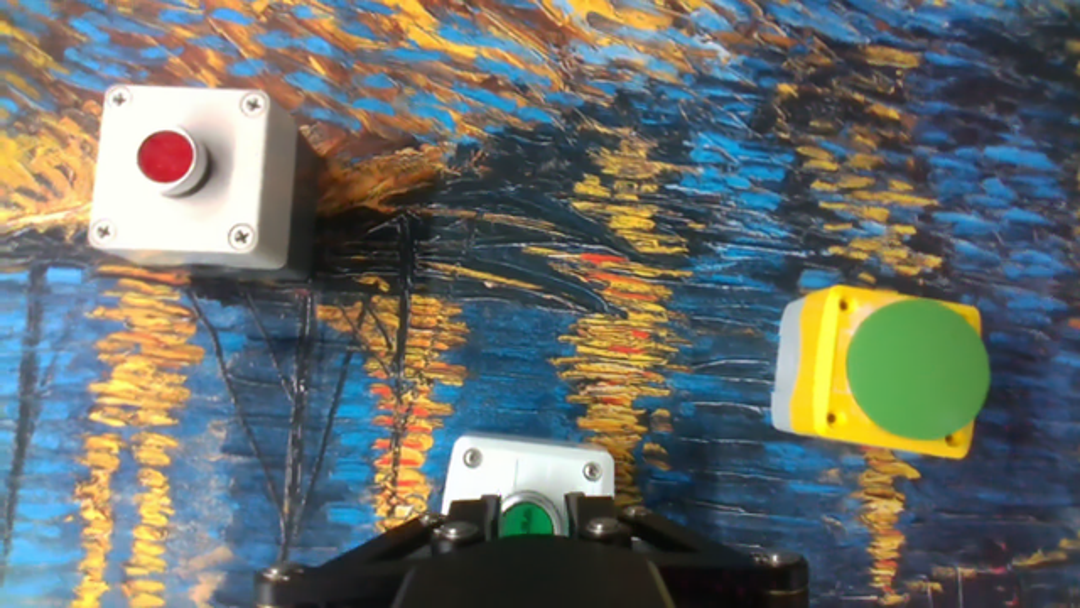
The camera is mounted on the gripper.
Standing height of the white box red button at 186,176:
95mm
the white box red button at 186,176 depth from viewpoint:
322mm
